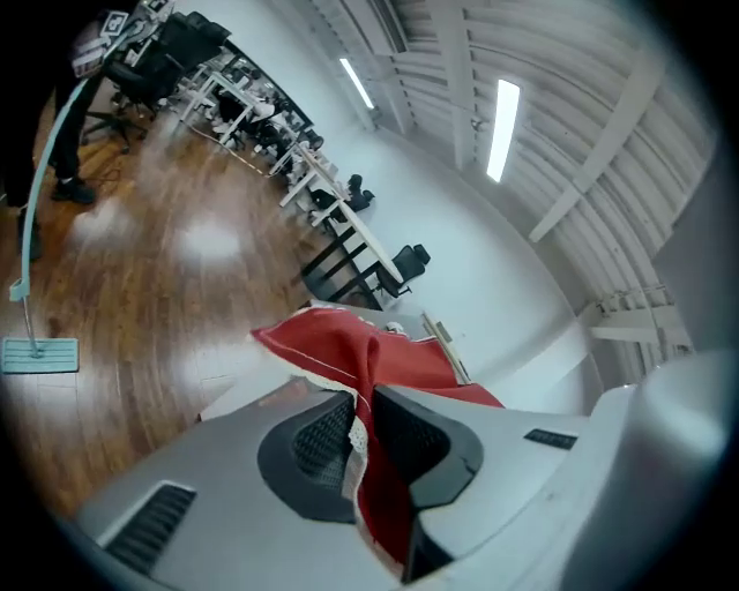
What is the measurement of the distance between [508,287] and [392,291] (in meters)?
1.726

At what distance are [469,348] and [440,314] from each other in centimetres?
66.4

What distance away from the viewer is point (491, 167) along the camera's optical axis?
1477 mm

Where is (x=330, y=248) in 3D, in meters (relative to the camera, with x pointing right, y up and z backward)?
(-0.373, 0.447, -1.588)

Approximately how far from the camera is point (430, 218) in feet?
9.026

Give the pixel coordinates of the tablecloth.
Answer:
(346, 352)

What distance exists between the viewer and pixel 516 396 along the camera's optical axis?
1.786 m

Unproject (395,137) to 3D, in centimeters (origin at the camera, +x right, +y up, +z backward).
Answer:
(57.1, 364.8, -318.3)

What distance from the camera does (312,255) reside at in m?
2.136

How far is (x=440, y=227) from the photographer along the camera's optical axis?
266.5cm

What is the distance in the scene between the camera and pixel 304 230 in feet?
7.803

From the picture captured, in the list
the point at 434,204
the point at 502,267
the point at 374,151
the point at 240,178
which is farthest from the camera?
the point at 374,151

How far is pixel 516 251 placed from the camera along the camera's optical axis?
2.120 metres

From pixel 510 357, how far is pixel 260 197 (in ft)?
13.362

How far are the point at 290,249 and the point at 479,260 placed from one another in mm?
2600

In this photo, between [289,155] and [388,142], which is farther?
[388,142]

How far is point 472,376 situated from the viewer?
2253 mm

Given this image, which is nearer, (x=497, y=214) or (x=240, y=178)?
(x=240, y=178)
